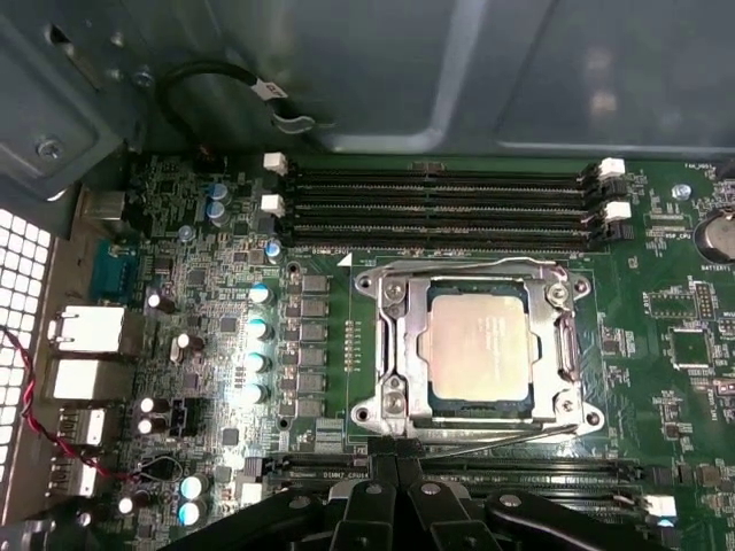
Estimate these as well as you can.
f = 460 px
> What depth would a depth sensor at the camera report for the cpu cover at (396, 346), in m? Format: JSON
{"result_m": 0.188}
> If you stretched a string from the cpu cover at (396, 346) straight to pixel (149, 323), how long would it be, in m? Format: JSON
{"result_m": 0.105}
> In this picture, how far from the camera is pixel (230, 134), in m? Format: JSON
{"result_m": 0.205}
